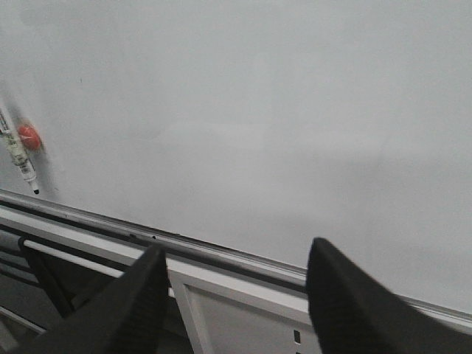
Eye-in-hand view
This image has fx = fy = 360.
**Question:** In this wrist-camera image, is the marker at pixel (15, 147) closer to the camera than the whiteboard at pixel (258, 127) or farther from it?
**Answer:** farther

**Question:** Which direction, right or left, would a robot push the marker at pixel (15, 147) to get it to the whiteboard at pixel (258, 127)?
**Answer:** right

